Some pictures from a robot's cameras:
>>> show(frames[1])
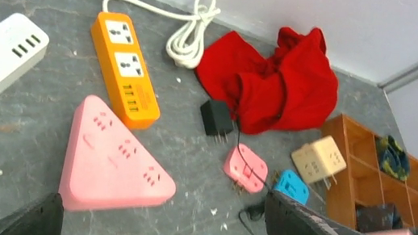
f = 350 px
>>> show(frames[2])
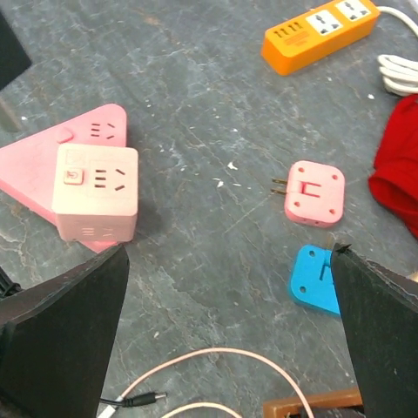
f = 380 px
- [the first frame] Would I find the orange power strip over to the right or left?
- Left
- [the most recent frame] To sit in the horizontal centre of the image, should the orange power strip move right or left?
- Left
